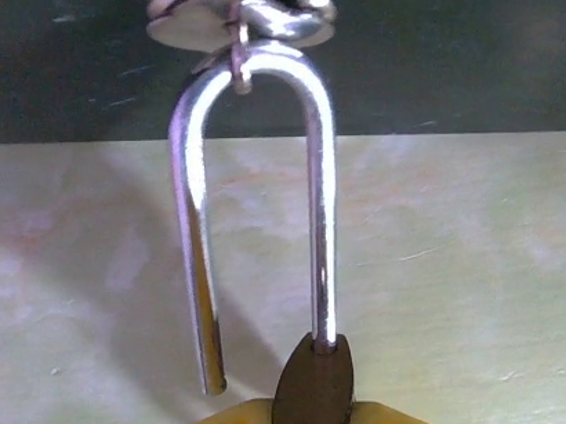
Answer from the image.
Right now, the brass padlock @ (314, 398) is 0.009 m from the gripper tips.
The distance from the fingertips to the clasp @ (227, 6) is 0.065 m.
